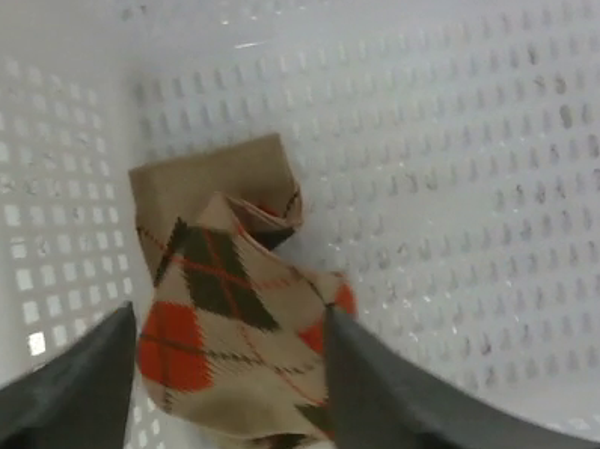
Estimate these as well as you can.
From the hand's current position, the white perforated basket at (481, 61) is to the right.
